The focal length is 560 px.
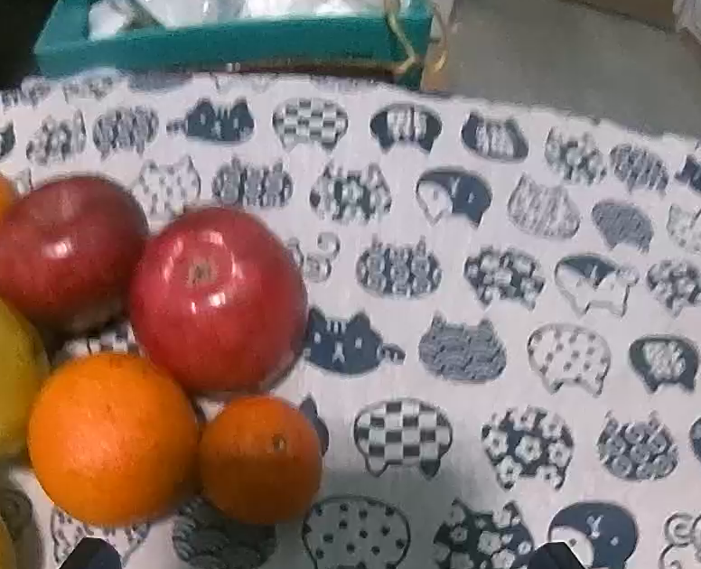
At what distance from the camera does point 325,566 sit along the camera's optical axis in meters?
0.184

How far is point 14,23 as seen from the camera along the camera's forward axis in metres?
0.545

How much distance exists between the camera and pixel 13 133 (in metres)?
0.302

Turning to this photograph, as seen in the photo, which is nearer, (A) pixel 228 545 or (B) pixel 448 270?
(A) pixel 228 545

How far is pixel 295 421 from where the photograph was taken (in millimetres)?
185

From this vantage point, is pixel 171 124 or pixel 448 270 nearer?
pixel 448 270

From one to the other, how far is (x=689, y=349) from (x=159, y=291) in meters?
0.249

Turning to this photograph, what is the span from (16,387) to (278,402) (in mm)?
94

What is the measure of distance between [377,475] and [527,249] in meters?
0.144

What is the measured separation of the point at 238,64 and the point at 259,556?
16.01 inches

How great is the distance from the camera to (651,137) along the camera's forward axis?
0.325m

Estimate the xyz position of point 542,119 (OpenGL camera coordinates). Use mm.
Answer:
(116, 105, -319)

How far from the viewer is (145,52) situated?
1.420 ft

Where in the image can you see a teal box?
[239, 29]

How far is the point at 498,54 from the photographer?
1158 mm

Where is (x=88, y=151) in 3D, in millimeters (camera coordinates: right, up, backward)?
(-150, 84, -297)

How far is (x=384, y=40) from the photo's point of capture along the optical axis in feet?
1.498

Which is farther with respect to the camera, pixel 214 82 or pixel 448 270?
pixel 214 82
